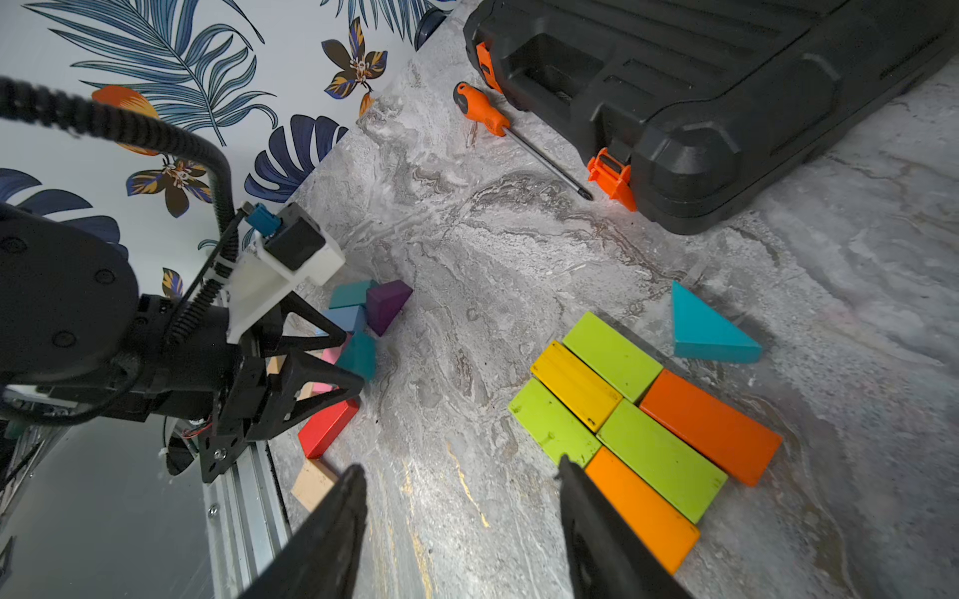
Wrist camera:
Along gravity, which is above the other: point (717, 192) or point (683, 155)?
point (683, 155)

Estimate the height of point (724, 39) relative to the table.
7.9 cm

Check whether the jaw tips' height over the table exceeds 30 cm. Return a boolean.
false

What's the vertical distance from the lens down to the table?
25.5 cm

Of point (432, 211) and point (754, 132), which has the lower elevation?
point (432, 211)

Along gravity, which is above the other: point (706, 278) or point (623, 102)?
point (623, 102)

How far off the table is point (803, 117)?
6.5 cm

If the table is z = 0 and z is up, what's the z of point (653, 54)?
7.7 cm

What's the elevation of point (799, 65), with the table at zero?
8.0 cm

